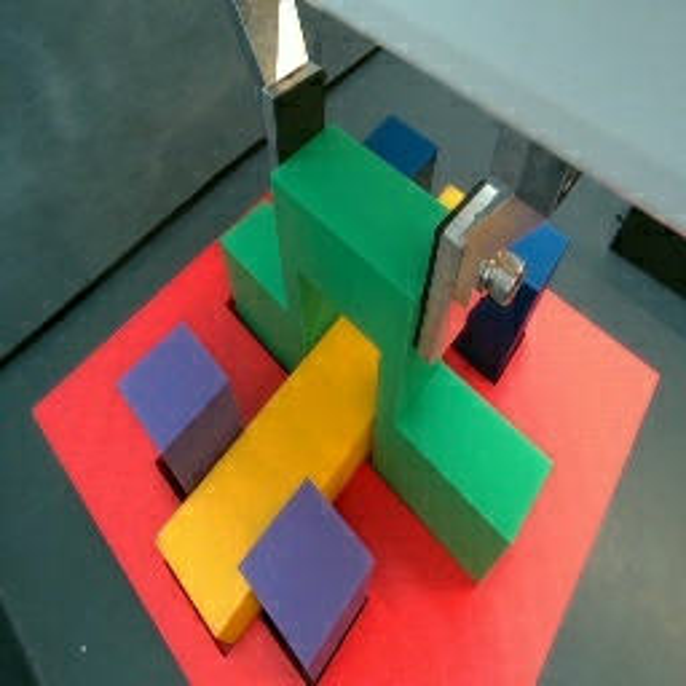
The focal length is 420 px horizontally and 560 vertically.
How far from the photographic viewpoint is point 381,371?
14.8 cm

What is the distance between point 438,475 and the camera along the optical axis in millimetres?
155

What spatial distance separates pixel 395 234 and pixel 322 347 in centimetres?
7.1

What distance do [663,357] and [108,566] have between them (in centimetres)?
36.5

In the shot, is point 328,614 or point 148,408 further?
point 148,408

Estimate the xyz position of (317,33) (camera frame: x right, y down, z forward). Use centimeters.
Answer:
(-1.7, -22.5, 39.9)

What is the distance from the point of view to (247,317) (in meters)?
0.232

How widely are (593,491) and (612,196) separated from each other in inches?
9.75

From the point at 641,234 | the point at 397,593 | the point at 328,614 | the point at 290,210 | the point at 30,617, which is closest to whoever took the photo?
the point at 328,614

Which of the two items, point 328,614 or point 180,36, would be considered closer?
point 328,614

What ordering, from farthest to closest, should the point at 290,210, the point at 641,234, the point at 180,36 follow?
the point at 180,36 > the point at 641,234 > the point at 290,210

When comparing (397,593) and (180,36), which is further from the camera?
(180,36)

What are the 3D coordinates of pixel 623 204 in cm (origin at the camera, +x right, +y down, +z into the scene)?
(24.3, -8.9, 35.0)

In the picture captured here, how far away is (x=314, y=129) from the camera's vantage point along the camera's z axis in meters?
0.150

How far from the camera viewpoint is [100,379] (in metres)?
0.216

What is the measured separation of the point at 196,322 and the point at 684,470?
296 millimetres

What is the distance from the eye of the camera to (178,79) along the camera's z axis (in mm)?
331

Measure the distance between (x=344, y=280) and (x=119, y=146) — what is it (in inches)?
10.12

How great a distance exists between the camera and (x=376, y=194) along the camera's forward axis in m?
0.137

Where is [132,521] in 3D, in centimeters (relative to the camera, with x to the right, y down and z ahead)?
(-9.0, 5.8, 18.5)

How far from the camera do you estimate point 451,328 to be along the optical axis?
4.84 inches

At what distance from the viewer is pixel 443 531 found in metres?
0.174

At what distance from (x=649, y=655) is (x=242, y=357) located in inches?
9.33
